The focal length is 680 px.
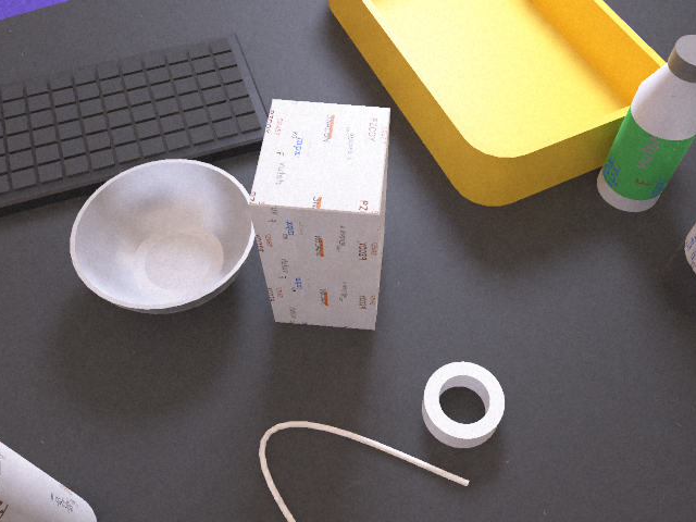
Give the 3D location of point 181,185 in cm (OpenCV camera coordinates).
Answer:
(-12.1, -5.5, 50.4)

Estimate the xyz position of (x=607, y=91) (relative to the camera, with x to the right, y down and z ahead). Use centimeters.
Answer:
(22.5, -14.7, 58.3)

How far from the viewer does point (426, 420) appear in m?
0.42

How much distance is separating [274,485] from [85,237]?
0.684 ft

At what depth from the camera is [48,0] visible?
2.00 meters

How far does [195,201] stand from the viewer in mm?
509

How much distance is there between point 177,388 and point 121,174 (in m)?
0.15

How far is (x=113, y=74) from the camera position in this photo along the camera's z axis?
0.58 metres

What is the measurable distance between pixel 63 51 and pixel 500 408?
1.595ft

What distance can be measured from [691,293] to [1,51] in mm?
600

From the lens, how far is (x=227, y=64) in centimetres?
58.5

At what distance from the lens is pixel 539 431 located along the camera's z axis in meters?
0.43

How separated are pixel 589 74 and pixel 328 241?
34.6cm

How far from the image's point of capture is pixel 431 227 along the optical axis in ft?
1.68

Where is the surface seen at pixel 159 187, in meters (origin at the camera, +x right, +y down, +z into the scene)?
(-0.136, -0.053, 0.503)

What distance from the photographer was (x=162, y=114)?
0.56 m

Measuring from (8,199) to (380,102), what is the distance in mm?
298

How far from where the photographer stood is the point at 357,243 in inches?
14.93
